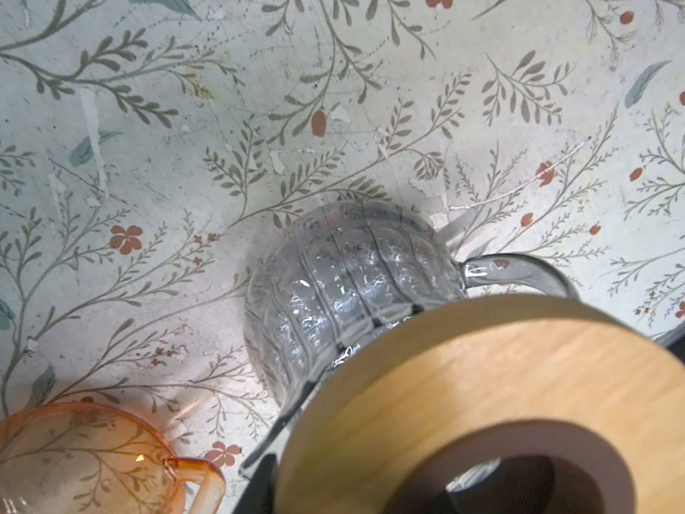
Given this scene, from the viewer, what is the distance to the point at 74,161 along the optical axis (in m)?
0.16

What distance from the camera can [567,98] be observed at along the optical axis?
199mm

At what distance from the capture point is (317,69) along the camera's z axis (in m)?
0.17

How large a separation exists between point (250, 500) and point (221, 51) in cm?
15.8

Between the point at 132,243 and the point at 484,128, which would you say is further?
the point at 484,128

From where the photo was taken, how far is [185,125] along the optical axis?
0.17 m

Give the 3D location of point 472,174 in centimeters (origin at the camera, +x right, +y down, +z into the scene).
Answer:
(6.9, -4.1, 19.9)

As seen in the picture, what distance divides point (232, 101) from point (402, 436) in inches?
5.90

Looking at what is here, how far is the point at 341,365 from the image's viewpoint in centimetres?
7.6

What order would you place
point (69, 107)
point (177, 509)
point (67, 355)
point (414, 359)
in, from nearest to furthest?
1. point (414, 359)
2. point (69, 107)
3. point (67, 355)
4. point (177, 509)

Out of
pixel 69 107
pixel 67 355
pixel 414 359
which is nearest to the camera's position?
pixel 414 359

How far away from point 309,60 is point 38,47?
0.11m

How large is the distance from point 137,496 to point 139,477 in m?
0.01

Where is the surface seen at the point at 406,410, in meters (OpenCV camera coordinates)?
(0.012, 0.026, 0.068)

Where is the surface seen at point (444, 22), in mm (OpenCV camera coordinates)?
(48, -103, 177)

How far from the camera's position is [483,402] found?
6.9 centimetres

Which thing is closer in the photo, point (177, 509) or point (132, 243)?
point (132, 243)

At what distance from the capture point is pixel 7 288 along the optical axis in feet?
0.55

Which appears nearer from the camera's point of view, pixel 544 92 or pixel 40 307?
pixel 40 307

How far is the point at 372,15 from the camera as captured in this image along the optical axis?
0.17m

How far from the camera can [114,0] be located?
150 millimetres

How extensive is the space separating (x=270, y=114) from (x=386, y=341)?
132 millimetres
